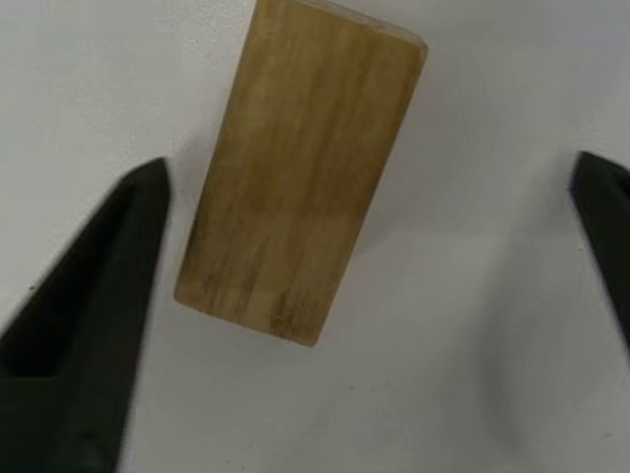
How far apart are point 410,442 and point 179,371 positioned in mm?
62

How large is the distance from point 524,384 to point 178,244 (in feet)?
0.296

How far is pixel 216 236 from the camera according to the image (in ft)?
0.374

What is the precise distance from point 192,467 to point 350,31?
0.127 meters

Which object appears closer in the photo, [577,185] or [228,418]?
[577,185]

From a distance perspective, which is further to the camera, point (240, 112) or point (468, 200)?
point (468, 200)

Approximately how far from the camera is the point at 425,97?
0.131 metres

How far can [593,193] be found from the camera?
0.366 feet

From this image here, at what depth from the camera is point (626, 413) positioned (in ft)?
0.511

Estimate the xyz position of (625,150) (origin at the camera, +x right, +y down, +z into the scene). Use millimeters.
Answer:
(66, -18, 131)

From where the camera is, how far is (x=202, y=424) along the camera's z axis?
0.168 metres

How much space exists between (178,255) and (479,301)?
0.234 feet

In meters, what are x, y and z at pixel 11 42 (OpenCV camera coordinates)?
(-0.065, -0.042, 0.134)

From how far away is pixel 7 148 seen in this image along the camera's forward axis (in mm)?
144

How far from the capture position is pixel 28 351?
0.082 m

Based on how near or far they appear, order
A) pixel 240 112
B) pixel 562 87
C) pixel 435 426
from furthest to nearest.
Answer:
1. pixel 435 426
2. pixel 562 87
3. pixel 240 112

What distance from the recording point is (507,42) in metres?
0.125
